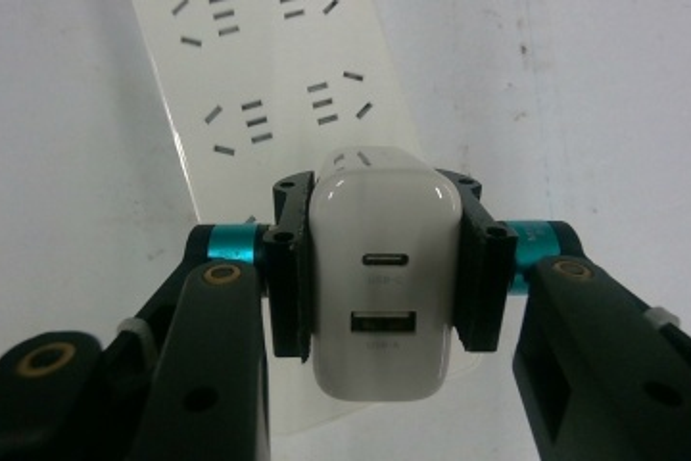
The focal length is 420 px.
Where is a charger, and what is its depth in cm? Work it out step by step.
Location: (386, 204)
Edges: (315, 273), (455, 273)
Size in the image = 455 - 315 = 140 px
True size ≈ 3.1 cm
Distance = focal length × true size / size in the image = 420 × 3.1 / 140 = 9.3 cm
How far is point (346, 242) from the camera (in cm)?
8.9
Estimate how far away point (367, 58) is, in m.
0.158
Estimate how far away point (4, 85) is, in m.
0.173
